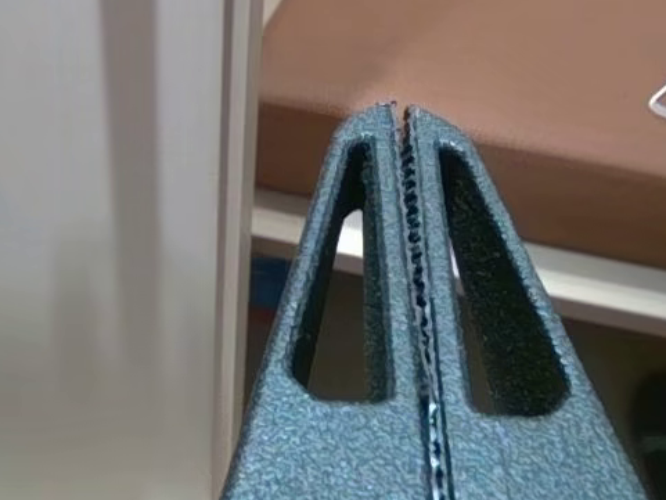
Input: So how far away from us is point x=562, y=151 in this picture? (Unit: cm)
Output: 66.6 cm
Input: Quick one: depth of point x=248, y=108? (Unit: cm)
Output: 54.3 cm
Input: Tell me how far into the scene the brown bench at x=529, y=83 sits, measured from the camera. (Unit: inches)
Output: 28.7 in
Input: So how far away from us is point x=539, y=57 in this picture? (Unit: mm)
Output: 766 mm
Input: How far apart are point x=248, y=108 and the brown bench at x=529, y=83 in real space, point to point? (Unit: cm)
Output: 28.7 cm
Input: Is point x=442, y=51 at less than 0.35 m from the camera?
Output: No
